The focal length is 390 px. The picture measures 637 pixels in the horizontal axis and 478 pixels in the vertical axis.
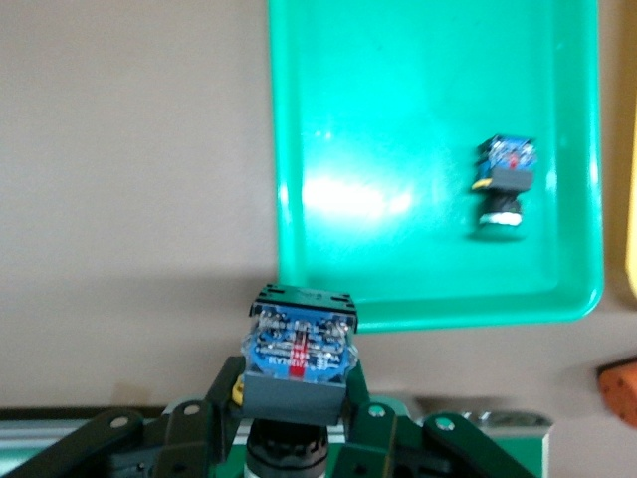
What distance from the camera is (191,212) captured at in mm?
306

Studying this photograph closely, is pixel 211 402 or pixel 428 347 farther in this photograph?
pixel 428 347

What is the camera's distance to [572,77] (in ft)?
1.01

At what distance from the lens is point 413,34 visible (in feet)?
1.03

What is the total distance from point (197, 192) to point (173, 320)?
10.4 cm

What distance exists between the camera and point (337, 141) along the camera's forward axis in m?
0.31

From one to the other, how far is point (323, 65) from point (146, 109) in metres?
0.14

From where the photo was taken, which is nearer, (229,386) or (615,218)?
(229,386)

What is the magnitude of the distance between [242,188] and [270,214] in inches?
1.19

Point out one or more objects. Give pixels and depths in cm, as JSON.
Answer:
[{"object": "blue-and-black push-button switch", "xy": [299, 350], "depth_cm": 13.0}]

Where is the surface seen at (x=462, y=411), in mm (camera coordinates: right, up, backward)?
(118, -143, -319)

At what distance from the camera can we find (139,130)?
30.3 centimetres

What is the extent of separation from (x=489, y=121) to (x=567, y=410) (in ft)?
0.83

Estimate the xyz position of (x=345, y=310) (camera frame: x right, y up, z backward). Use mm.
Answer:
(9, -26, -143)

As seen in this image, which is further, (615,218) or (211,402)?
(615,218)

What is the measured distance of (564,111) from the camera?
0.31m

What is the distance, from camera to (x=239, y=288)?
1.013ft

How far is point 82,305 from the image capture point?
0.30 metres
